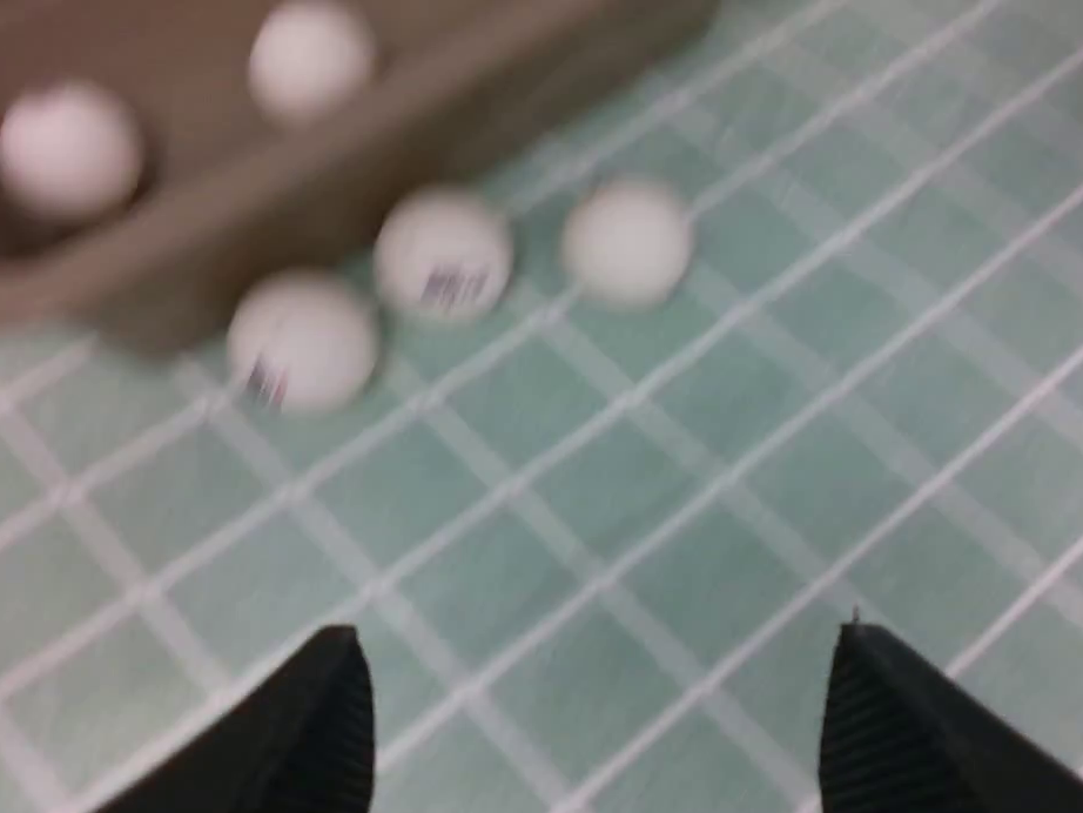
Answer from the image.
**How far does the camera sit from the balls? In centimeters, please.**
28.9

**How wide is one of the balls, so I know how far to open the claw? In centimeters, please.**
3.9

